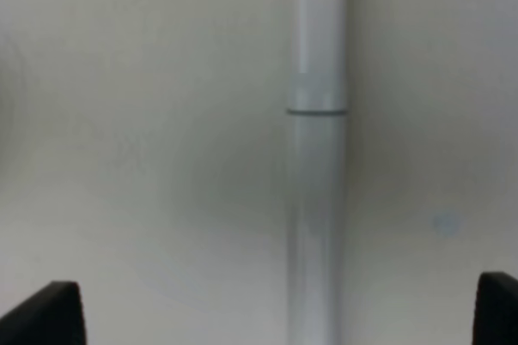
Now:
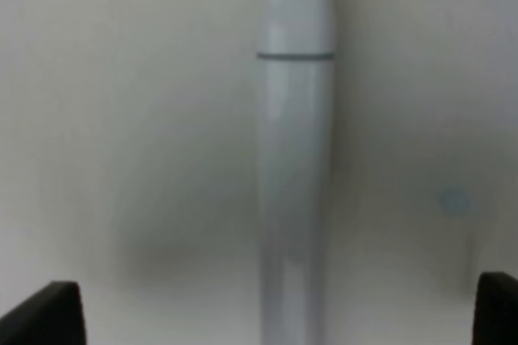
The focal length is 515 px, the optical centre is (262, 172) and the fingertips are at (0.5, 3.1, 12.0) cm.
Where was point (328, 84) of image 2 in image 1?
[342, 133]
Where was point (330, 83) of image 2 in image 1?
[343, 132]
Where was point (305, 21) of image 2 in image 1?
[324, 86]
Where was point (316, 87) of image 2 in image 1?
[333, 136]
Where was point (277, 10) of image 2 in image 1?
[301, 78]
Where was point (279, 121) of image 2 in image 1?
[304, 161]
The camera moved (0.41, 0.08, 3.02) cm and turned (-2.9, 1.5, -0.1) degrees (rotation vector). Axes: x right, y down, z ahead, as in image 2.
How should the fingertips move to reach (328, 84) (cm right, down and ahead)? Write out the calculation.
Same point in image 1: (342, 133)
Lens distortion: small
With the camera's turn undone = (342, 133) rotated by (2.9, -1.5, 0.1) degrees = (329, 107)
Disparity in y = 107 - 84 = 23 px
Pixels from centre = 107 - 172 = -65 px
Depth = (focal length * move down - pixels from centre * move ahead) / disparity = (515 * 0.08 - (-65) * 3.02) / 23 = (41.2 - (-196.3)) / 23 = 237.5 / 23 = 10.3 cm
Right of the camera = (x - centre x) * depth / focal length = (328 - 262) * 10.3 / 515 = 1.3 cm
Down from the camera = (y - centre y) * depth / focal length = (84 - 172) * 10.3 / 515 = -1.8 cm
From the fingertips = (right, down, depth) - fingertips = (1.3, -1.8, 10.3) - (0.5, 3.1, 12.0) = (0.8, -4.9, -1.7) cm
If I closed now, would that point be between the fingertips? no
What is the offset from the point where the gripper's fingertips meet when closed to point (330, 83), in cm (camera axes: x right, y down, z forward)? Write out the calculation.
Same point in image 1: (343, 132)
Lens distortion: small
With the camera's turn undone = (343, 132) rotated by (2.9, -1.5, 0.1) degrees = (330, 106)
Disparity in y = 106 - 83 = 23 px
Pixels from centre = 106 - 172 = -66 px
Depth = (focal length * move down - pixels from centre * move ahead) / disparity = (515 * 0.08 - (-66) * 3.02) / 23 = (41.2 - (-199.32)) / 23 = 240.52 / 23 = 10.5 cm
Right of the camera = (x - centre x) * depth / focal length = (330 - 262) * 10.5 / 515 = 1.4 cm
Down from the camera = (y - centre y) * depth / focal length = (83 - 172) * 10.5 / 515 = -1.8 cm
From the fingertips = (right, down, depth) - fingertips = (1.4, -1.8, 10.5) - (0.5, 3.1, 12.0) = (0.9, -4.9, -1.5) cm
If I closed now, would that point be between the fingertips? no
